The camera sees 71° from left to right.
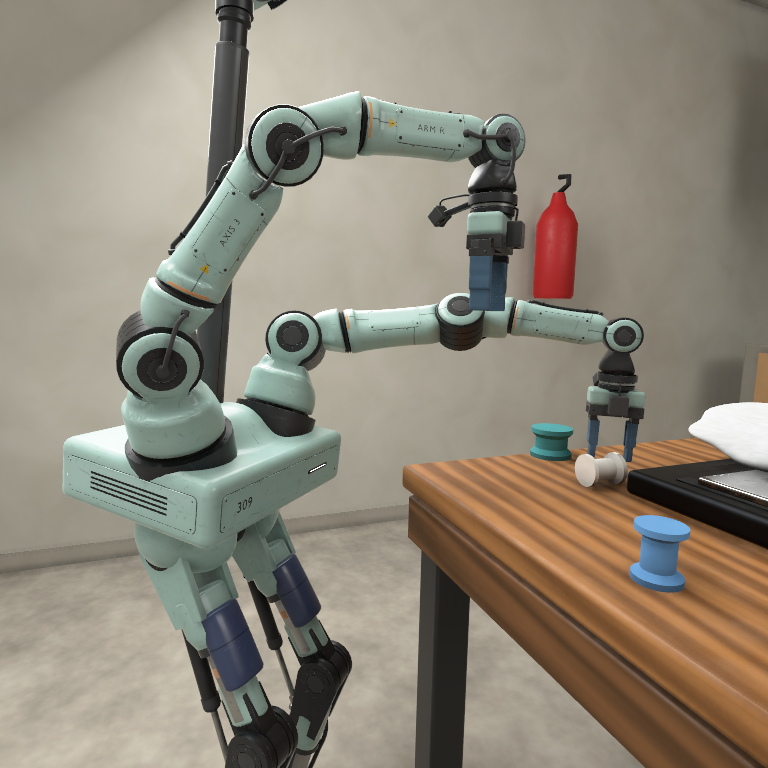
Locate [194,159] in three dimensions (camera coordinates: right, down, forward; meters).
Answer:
(-0.799, -0.946, 2.256)

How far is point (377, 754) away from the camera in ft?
4.382

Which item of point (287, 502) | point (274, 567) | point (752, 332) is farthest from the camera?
point (752, 332)

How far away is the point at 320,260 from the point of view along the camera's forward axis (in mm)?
2508

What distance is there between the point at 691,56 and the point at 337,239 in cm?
246.2

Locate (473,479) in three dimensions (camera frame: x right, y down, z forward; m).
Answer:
(0.171, 0.183, 1.026)

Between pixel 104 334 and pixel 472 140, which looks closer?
pixel 472 140

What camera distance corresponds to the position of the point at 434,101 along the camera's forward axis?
8.558 feet

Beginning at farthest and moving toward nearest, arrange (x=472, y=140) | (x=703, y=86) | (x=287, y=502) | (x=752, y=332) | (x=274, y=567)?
(x=752, y=332) > (x=703, y=86) > (x=274, y=567) > (x=287, y=502) > (x=472, y=140)

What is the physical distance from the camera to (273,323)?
1.015m

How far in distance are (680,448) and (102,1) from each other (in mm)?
2552

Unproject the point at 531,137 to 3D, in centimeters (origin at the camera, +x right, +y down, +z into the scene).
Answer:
(78.0, -130.4, 283.1)

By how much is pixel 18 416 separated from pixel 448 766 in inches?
79.36

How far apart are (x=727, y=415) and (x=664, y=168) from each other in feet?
8.933

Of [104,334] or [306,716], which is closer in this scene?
[306,716]

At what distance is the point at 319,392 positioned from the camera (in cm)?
259.1

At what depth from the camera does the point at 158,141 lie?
2198mm

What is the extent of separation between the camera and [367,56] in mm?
2462

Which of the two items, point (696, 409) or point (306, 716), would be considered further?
point (696, 409)

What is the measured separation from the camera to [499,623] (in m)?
0.783

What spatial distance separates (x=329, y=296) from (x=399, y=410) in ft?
2.241

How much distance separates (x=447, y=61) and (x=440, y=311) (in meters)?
2.148

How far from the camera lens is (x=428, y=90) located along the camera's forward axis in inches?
101.97
